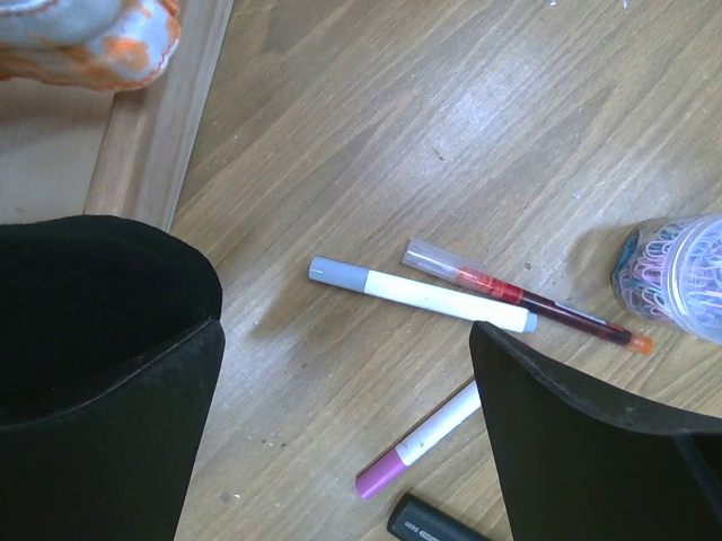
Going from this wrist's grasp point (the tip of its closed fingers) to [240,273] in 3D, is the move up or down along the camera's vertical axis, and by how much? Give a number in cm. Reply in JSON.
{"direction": "up", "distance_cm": 2.0}

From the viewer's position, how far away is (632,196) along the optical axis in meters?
0.24

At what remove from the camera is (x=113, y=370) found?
0.10m

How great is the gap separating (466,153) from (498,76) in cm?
4.5

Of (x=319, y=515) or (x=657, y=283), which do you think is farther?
(x=319, y=515)

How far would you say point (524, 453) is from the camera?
0.10 metres

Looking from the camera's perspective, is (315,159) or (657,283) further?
(315,159)

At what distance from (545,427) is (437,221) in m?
0.16

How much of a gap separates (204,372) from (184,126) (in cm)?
14.3

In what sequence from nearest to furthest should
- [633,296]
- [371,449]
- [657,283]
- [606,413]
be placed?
1. [606,413]
2. [657,283]
3. [633,296]
4. [371,449]

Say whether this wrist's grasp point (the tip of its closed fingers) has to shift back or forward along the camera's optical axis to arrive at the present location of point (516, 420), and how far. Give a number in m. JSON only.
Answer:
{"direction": "back", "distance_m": 0.043}

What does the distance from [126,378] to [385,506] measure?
0.650ft

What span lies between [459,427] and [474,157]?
0.489 ft

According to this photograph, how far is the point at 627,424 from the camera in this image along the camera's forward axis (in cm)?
6.4

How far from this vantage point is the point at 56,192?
0.23 metres

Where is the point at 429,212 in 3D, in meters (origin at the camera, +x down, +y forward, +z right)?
(-0.034, 0.239, 0.035)

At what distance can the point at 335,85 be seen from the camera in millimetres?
236

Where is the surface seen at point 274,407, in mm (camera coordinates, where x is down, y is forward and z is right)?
(73, 246, -50)

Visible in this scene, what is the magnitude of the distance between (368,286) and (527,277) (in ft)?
0.29

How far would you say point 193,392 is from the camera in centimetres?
12.5

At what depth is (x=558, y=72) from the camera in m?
0.23

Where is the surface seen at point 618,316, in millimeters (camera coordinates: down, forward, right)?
(22, 241, 140)

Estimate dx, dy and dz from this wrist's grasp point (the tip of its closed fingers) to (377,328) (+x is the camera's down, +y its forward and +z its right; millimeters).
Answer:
(10, 94, 14)

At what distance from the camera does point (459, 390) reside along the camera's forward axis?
0.801ft

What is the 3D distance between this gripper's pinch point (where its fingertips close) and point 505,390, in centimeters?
5.7

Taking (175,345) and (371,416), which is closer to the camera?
(175,345)

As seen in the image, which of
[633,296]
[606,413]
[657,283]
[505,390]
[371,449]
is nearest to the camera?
[606,413]
